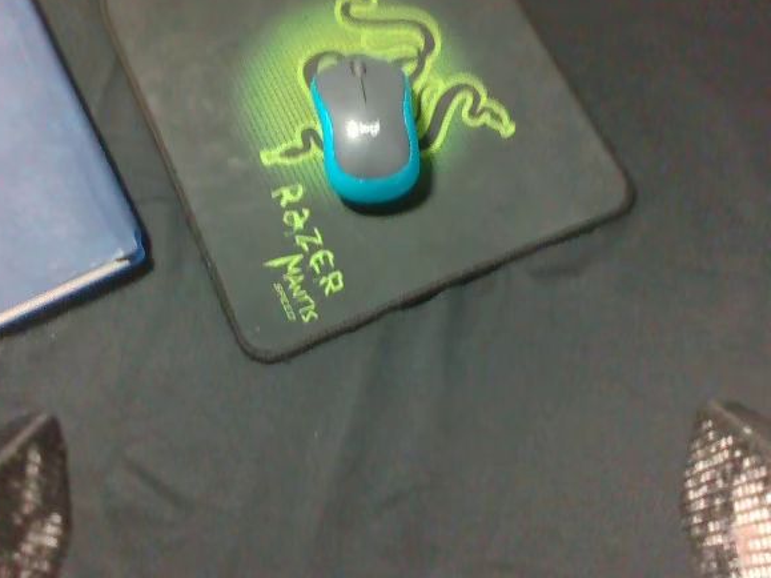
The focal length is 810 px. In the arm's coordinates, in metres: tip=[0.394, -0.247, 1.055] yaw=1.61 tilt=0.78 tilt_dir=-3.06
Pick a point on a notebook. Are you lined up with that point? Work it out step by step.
Notebook: at (29, 224)
Going straight down, the gripper lands at: (356, 550)
Offset right in the image ≈ -0.179 m
Offset up in the image ≈ 0.172 m
Image right, in the arm's axes = (cos(yaw), sin(yaw)) = (cos(1.61), sin(1.61)) = (-0.039, 0.999)
Image up, in the arm's axes = (-sin(yaw), cos(yaw)) = (-0.999, -0.039)
Move = offset right * image right + offset up * image up = -0.179 * (-0.039, 0.999) + 0.172 * (-0.999, -0.039) = (-0.165, -0.186) m
New position = tip + move = (0.394, -0.247) + (-0.165, -0.186) = (0.229, -0.433) m
Length of the move = sqrt((-0.165)^2 + (-0.186)^2) = 0.249 m
Lined up (within 0.02 m)? 0.249 >= 0.02, so no
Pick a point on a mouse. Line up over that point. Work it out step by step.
Mouse: at (361, 92)
Going straight down, the gripper lands at: (356, 550)
Offset right in the image ≈ 0.006 m
Offset up in the image ≈ 0.243 m
Image right, in the arm's axes = (cos(yaw), sin(yaw)) = (cos(1.61), sin(1.61)) = (-0.039, 0.999)
Image up, in the arm's axes = (-sin(yaw), cos(yaw)) = (-0.999, -0.039)
Move = offset right * image right + offset up * image up = 0.006 * (-0.039, 0.999) + 0.243 * (-0.999, -0.039) = (-0.243, -0.003) m
New position = tip + move = (0.394, -0.247) + (-0.243, -0.003) = (0.151, -0.250) m
Length of the move = sqrt((-0.243)^2 + (-0.003)^2) = 0.243 m
Lined up before the move (within 0.02 m)? 0.243 >= 0.02, so no
